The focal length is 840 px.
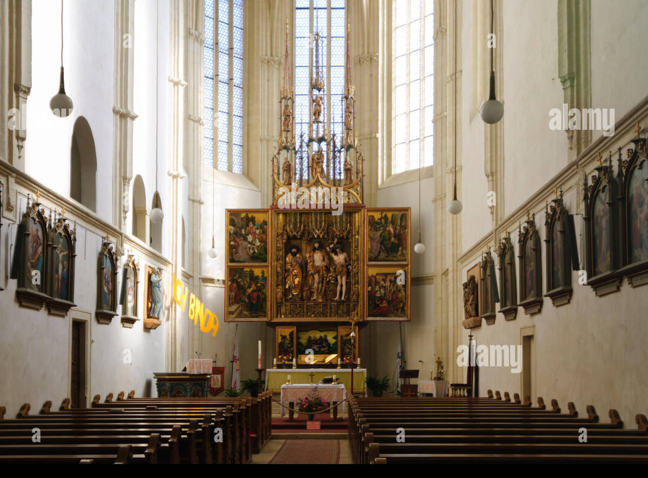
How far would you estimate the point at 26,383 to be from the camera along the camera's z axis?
1334 centimetres

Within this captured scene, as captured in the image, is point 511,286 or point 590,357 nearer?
point 590,357

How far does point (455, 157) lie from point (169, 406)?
45.4 ft

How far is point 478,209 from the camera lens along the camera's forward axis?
73.7 ft

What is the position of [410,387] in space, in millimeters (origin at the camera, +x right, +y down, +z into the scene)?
(2612, 4467, 25453)

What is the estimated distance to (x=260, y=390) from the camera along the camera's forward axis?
26915 millimetres

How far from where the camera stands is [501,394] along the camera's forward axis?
18.9 meters

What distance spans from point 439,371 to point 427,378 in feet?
7.93

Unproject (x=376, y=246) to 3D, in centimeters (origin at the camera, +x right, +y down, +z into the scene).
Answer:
(177, 25, 2830)

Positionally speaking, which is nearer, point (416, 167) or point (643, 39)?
point (643, 39)

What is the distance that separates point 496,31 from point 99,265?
10796mm

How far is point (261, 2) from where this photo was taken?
33.4 m

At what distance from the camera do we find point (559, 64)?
45.3ft

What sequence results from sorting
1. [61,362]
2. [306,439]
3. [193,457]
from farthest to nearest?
[306,439], [61,362], [193,457]

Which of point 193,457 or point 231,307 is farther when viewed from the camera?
point 231,307

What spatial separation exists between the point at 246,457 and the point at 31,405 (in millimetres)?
3698

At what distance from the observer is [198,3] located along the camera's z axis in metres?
29.6

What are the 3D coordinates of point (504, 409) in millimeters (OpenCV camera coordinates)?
(2922, 2760, 13690)

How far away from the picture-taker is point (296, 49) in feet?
112

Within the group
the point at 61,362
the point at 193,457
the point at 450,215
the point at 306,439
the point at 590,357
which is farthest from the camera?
the point at 450,215

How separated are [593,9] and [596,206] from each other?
3310 millimetres

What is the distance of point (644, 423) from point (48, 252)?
9.58 metres

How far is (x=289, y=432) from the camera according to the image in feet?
64.7
